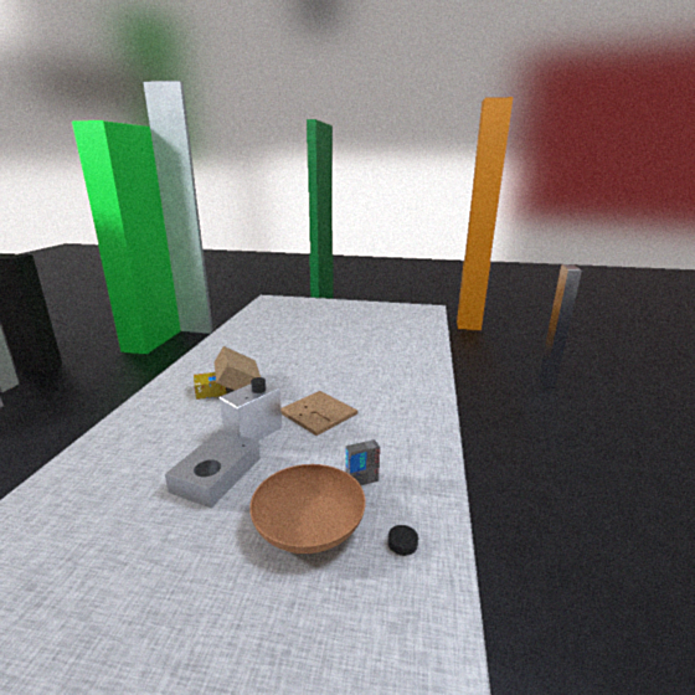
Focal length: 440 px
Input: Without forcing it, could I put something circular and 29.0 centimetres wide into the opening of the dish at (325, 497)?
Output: no
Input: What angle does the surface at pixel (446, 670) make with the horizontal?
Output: 0 degrees
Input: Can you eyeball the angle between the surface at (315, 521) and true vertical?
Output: 90 degrees
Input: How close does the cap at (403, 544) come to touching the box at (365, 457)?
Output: 8.9 centimetres
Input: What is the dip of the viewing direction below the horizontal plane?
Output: 23 degrees
